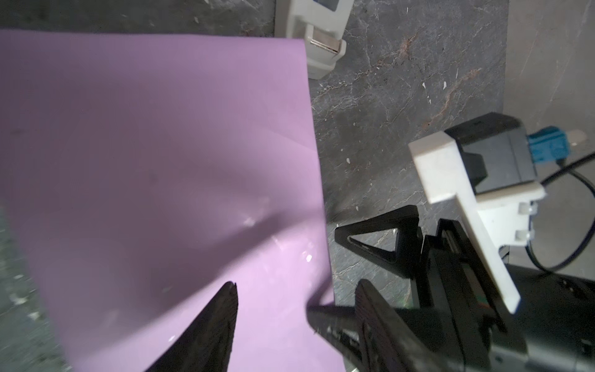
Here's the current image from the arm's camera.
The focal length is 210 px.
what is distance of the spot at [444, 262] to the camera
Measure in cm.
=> 13.0 centimetres
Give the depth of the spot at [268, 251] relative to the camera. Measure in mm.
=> 119 millimetres
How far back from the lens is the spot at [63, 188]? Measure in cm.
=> 7.8 centimetres
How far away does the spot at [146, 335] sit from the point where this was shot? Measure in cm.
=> 9.5 centimetres
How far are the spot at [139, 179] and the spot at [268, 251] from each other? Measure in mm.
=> 70 millimetres
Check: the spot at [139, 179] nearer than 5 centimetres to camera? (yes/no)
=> no
